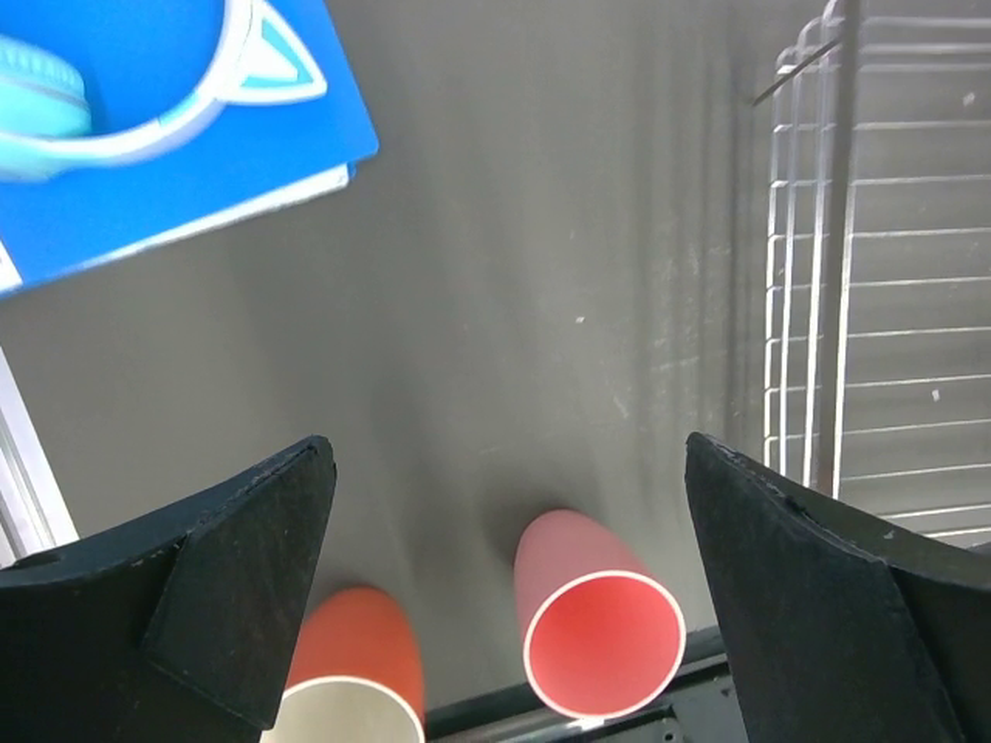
Input: If the orange mug at (356, 672) were turned to face away from the pink cup at (600, 626), which way would it face in the image, right or left?
[A] right [B] left
Output: B
Input: Explaining to a person looking back at the camera: is the orange mug at (356, 672) on their right or left relative to the pink cup at (600, 626)?
[A] left [B] right
Output: B
Input: If the gripper is at the image centre, which way, right or left, must it move in the image to reach the blue board at (143, 53)?
[A] left [B] right
Output: A
Input: With x increasing rightward, is the step dx from the blue board at (143, 53) to the image centre positive?
[A] yes [B] no
Output: A
